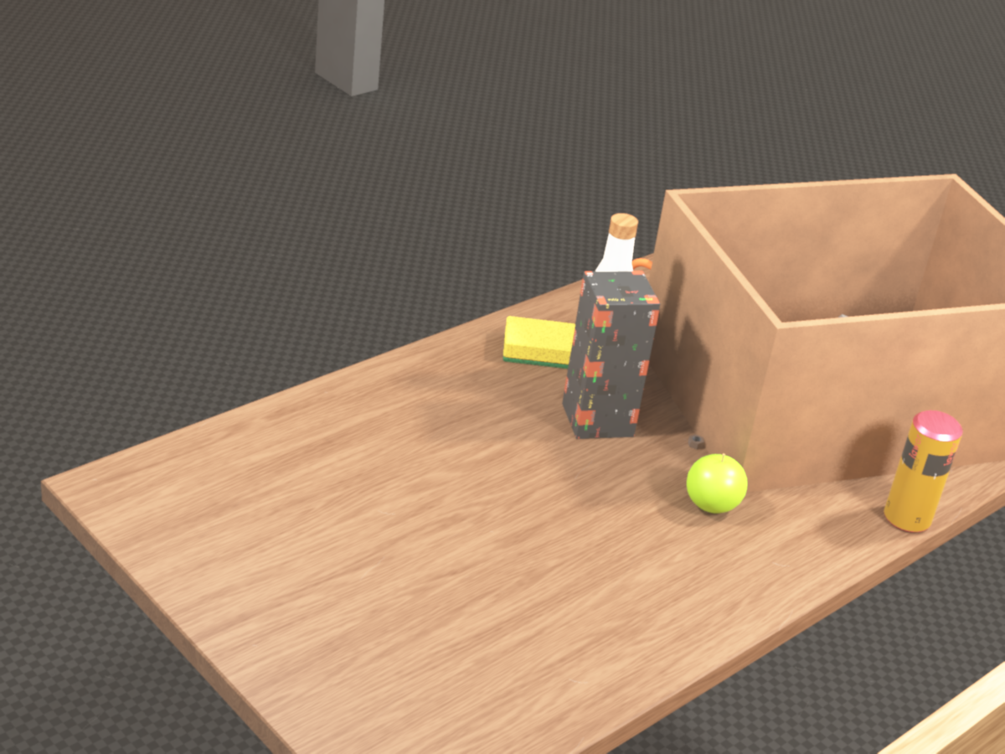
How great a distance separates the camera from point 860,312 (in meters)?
2.089

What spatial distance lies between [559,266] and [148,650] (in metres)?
1.589

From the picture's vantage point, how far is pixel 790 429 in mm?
1752

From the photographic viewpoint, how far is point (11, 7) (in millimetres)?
4798

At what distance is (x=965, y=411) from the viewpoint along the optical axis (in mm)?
1825

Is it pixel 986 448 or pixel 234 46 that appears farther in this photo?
pixel 234 46

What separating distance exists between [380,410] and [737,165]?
2.821 metres

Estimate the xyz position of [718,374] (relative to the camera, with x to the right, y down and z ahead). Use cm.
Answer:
(24.3, -0.3, 179.9)

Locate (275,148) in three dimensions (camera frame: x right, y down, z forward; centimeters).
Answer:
(-60.0, -60.5, 424.0)

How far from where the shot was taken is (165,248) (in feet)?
12.342

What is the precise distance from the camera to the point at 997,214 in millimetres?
1937

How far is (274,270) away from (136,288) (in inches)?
12.72

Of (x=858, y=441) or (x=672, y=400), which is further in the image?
(x=672, y=400)

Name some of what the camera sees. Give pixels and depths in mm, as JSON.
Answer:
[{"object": "box", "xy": [610, 353], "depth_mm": 1772}, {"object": "sponge", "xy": [538, 342], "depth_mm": 1940}]

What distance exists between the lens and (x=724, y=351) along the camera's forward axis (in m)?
1.782

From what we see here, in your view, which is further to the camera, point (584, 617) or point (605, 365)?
point (605, 365)

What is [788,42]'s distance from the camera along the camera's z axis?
5271 mm

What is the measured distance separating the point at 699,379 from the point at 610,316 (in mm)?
167
